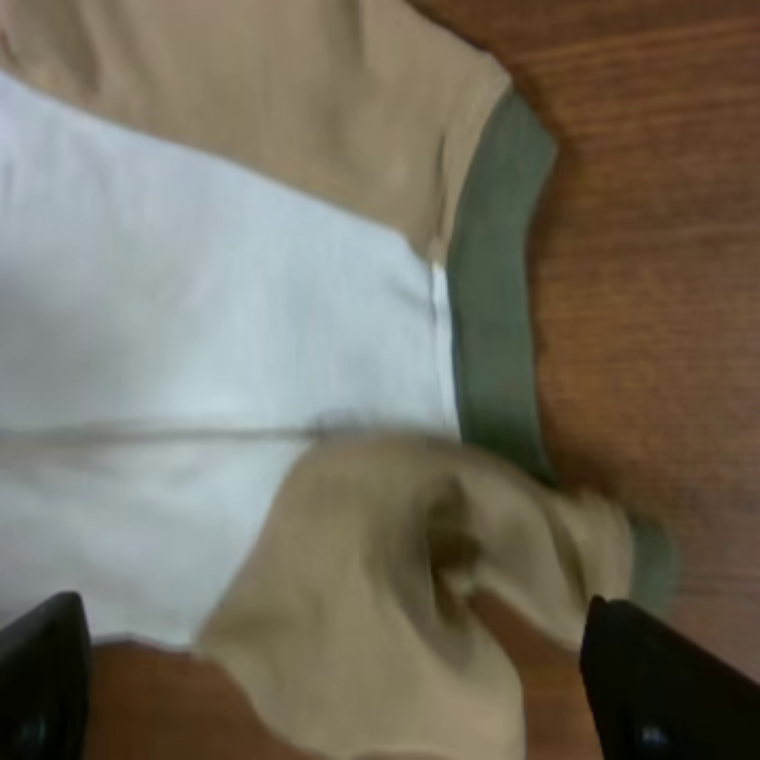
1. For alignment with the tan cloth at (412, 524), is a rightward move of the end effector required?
Yes
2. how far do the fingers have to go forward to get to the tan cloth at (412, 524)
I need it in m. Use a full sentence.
Ignoring sideways offset, the tan cloth at (412, 524) is ahead of the fingertips along the tool axis by 0.050 m.
